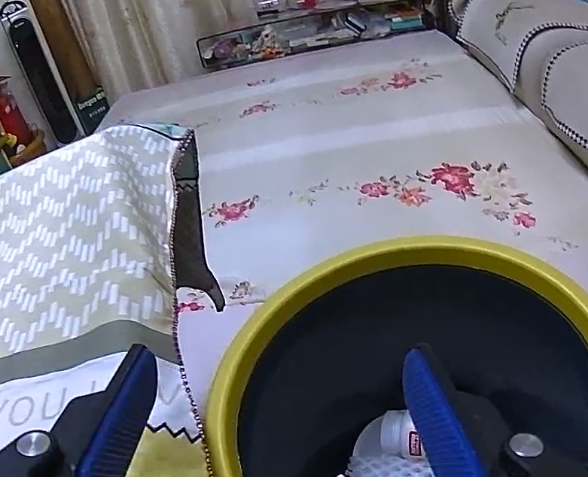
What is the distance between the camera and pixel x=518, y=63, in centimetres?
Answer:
126.4cm
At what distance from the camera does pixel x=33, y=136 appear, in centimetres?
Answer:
214.7cm
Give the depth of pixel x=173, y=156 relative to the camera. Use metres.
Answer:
0.434m
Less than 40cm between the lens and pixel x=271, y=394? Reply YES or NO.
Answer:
YES
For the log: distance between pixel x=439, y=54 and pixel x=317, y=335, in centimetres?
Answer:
189.2cm
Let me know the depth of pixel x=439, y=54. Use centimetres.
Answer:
186.0cm
